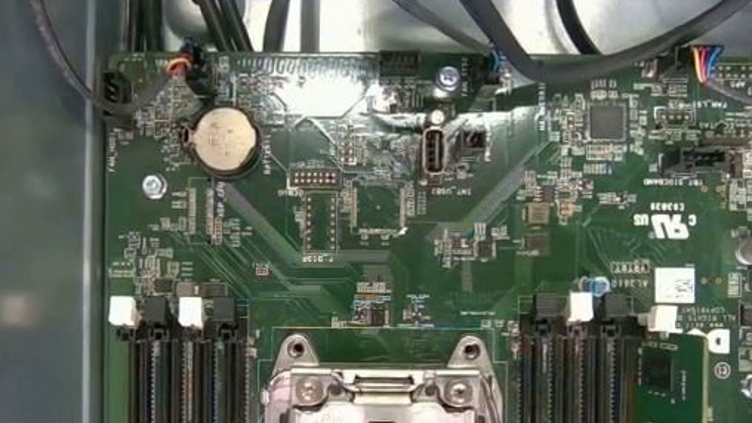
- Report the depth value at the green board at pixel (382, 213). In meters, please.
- ~0.189 meters
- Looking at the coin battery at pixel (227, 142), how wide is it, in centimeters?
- ~2.3 centimeters
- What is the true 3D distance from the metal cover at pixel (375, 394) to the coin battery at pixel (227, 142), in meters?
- ~0.091 meters
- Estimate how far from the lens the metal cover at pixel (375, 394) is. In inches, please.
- ~7.2 inches
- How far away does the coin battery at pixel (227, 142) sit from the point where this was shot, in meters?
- ~0.183 meters
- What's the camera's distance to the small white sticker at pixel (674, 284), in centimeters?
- ~18.9 centimeters
